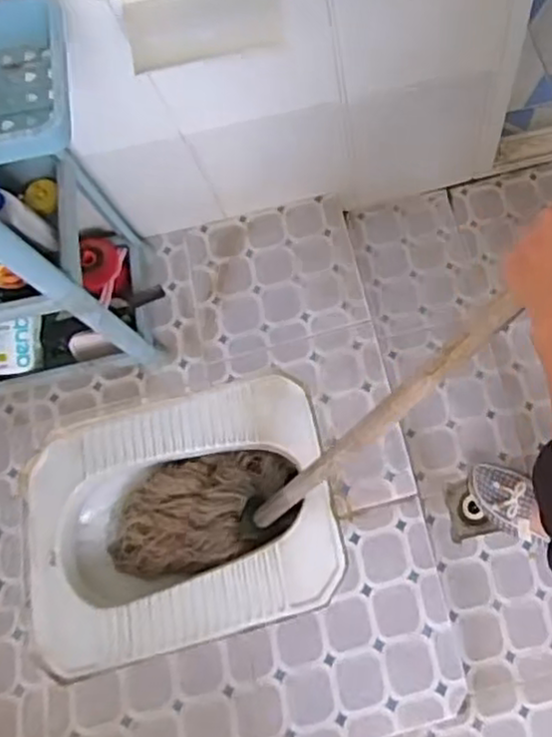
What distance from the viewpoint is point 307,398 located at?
1219mm

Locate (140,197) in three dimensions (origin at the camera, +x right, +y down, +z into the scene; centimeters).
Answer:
(-22.9, -31.2, 121.8)

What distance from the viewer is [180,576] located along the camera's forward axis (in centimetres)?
125.2

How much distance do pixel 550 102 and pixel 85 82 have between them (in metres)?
0.961

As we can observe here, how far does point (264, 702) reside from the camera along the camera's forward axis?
44.89 inches

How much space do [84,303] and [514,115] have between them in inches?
36.91

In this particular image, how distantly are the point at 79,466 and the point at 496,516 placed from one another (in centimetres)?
72.0

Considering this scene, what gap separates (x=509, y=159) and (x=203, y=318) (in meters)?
0.694

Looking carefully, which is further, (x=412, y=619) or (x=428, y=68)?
(x=412, y=619)

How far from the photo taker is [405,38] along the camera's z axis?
88.8cm

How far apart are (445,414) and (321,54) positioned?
68.7cm

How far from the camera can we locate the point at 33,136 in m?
0.659

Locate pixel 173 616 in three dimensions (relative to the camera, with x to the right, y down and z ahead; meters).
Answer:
(-0.140, 0.358, 1.195)

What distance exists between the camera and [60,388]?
1.320 m

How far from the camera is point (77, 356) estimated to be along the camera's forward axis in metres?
1.280

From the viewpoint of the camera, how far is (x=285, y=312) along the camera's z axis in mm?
1267

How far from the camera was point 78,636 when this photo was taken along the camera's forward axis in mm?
1216

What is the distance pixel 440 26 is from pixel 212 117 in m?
0.366

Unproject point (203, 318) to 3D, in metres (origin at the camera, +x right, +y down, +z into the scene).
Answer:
(-0.122, -0.108, 1.301)
